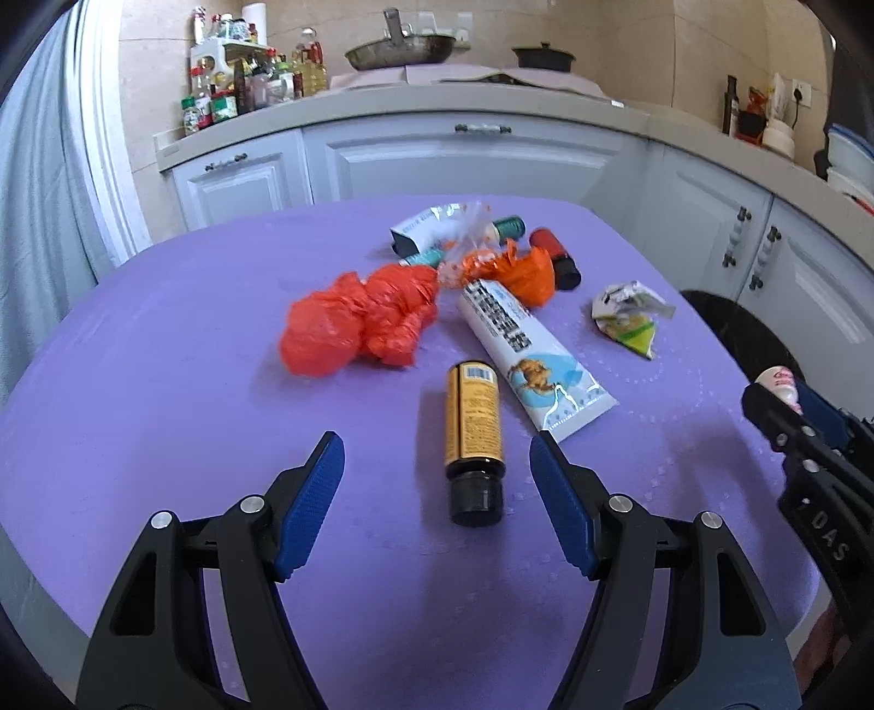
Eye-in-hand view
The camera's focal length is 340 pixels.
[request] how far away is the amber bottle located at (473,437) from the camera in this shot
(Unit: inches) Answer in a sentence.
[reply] Measured from the camera, the amber bottle located at (473,437) is 4.8 in away.
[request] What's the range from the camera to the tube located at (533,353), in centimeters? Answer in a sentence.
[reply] The tube located at (533,353) lies at roughly 16.1 cm from the camera.
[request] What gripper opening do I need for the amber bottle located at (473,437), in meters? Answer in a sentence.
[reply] A grasp on the amber bottle located at (473,437) requires a jaw opening of about 0.022 m.
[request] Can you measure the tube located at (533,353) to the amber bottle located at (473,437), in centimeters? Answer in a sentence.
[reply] The tube located at (533,353) and the amber bottle located at (473,437) are 6.0 cm apart.
